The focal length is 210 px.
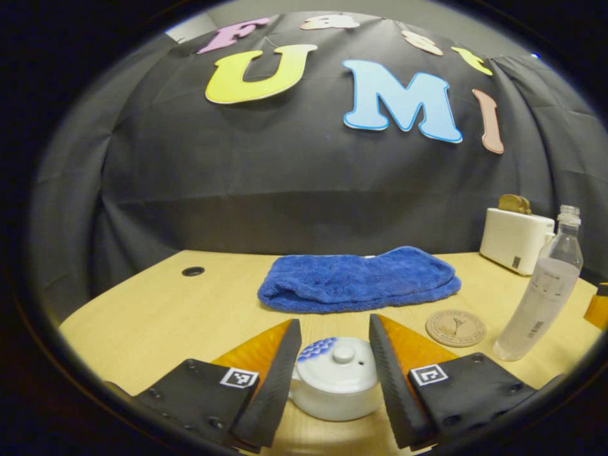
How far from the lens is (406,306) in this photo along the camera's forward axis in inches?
11.08

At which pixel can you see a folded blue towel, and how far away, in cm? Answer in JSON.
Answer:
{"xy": [360, 278], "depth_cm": 33.1}

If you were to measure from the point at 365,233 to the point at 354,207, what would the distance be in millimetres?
85

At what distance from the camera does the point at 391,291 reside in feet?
0.963

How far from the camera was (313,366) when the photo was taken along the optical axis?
9.5 cm

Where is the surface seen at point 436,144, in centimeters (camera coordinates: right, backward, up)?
(37.6, -45.1, 28.4)

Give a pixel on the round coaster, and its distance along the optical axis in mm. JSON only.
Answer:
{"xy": [455, 327], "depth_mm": 191}

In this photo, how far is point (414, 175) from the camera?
0.477 meters

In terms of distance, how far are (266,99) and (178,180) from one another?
36.4cm

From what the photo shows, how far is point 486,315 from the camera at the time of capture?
0.194 metres

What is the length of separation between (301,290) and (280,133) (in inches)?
17.33

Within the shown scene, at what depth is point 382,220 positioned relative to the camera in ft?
1.670

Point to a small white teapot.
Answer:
[335, 387]

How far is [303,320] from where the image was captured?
0.270 m

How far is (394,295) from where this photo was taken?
0.950ft

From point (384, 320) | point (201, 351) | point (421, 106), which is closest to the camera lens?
point (384, 320)

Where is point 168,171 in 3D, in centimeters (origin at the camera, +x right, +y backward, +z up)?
(-41.8, -49.0, 19.3)

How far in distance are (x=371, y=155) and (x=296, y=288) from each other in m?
0.414

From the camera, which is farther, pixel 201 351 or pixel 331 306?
pixel 331 306

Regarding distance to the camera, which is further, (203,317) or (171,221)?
(171,221)
